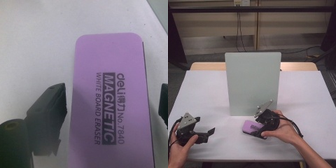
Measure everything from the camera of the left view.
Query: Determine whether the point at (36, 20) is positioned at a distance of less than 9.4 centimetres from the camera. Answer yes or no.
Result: No
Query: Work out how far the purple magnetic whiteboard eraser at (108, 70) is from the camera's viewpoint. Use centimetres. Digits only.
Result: 10.5
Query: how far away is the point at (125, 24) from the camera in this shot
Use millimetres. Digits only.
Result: 148
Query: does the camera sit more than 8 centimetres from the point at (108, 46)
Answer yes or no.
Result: Yes
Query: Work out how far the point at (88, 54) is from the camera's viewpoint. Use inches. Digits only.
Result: 4.4
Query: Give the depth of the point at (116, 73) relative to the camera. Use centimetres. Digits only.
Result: 10.3
